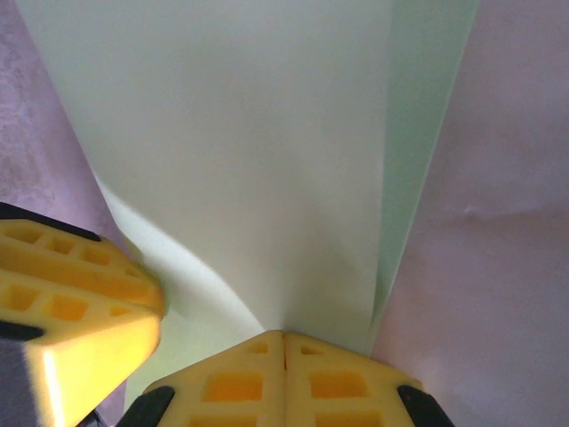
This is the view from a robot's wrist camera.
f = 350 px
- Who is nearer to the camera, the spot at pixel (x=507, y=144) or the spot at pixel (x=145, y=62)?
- The spot at pixel (x=507, y=144), I think.
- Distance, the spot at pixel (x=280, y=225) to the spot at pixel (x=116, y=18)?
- Around 8.2 centimeters.
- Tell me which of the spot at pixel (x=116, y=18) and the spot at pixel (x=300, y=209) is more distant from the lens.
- The spot at pixel (x=116, y=18) is the farther one.
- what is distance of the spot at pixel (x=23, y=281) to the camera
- Roughly 9.8 centimeters from the viewpoint.
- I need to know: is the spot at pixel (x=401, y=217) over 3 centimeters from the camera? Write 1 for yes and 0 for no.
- 1
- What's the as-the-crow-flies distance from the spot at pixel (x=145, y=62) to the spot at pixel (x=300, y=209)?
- 6.5 centimeters
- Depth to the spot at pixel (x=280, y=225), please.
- 7.9 centimeters from the camera.
